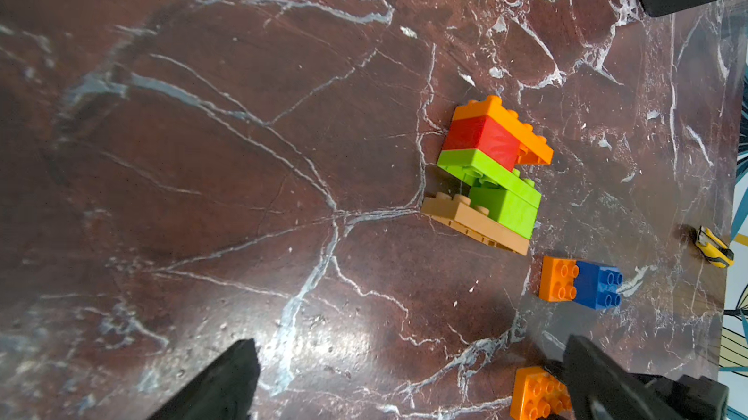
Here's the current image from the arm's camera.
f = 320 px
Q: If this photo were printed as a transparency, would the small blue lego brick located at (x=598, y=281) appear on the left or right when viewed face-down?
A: left
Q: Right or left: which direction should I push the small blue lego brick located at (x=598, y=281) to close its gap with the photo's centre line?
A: left
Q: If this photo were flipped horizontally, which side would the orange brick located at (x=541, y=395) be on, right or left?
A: left
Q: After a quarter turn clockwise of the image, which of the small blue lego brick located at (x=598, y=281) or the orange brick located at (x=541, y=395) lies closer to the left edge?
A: the orange brick
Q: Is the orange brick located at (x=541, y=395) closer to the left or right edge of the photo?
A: right
